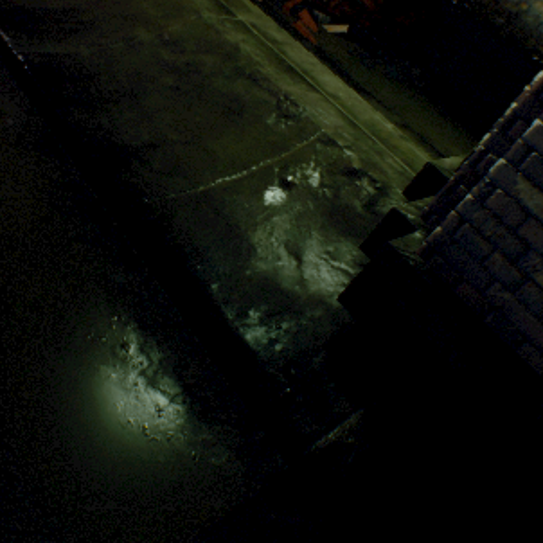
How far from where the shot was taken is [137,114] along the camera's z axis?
303 cm

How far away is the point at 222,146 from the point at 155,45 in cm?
93

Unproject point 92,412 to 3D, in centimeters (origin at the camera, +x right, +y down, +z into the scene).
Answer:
(-61, 46, 196)

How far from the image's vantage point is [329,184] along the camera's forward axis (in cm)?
311

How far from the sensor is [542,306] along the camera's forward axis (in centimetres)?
232

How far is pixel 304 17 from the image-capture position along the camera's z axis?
628cm

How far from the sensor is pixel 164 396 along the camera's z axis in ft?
7.08

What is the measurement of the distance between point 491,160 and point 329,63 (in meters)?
3.14

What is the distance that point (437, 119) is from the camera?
6109 mm

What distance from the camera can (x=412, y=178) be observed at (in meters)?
3.41

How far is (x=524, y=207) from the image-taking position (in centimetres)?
226

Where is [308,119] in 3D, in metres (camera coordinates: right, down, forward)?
(0.20, -0.90, 3.30)

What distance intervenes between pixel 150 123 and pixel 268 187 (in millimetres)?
743

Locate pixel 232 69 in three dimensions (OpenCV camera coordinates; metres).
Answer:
(-0.25, -1.27, 3.44)

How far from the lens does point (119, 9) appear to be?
357 cm

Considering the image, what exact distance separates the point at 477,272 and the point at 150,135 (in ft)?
5.62
